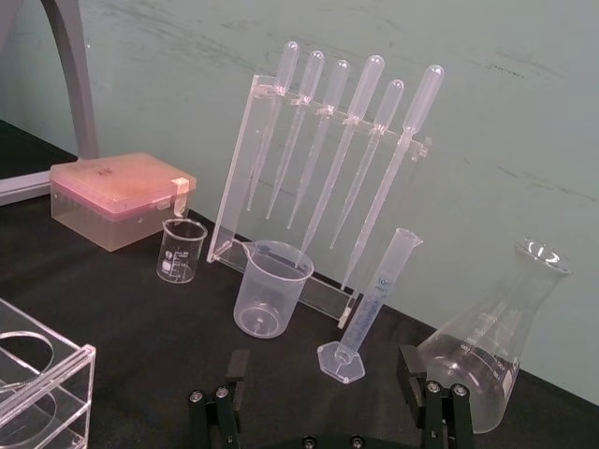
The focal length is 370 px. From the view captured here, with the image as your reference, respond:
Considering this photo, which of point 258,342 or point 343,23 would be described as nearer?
point 258,342

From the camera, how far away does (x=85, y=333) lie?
0.851 feet

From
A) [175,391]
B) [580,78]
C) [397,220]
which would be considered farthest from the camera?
[397,220]

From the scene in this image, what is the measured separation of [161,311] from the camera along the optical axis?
30.0cm

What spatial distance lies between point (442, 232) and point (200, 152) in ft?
1.569

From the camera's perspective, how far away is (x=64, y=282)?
293mm

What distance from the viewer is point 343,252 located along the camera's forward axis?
0.681 metres

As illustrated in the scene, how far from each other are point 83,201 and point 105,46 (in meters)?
0.555

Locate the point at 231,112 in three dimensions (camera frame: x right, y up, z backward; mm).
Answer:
(-132, 218, -680)

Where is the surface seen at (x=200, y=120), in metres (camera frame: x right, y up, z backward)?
(-0.197, 0.213, -0.708)

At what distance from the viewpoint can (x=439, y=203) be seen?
601 millimetres

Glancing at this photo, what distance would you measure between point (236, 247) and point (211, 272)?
0.173ft

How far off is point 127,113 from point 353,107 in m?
0.623

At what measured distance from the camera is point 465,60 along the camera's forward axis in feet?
1.725

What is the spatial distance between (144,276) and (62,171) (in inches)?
4.89

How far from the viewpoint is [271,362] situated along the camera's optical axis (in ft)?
0.959

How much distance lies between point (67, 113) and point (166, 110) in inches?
10.71

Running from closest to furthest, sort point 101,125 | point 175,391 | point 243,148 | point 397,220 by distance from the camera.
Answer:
point 175,391 → point 243,148 → point 397,220 → point 101,125

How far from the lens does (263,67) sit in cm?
63.3

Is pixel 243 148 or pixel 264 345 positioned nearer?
pixel 264 345

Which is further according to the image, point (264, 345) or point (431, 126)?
point (431, 126)

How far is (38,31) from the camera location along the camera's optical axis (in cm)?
77.3

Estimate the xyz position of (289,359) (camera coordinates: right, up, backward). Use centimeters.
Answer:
(-1.1, -10.6, -30.1)
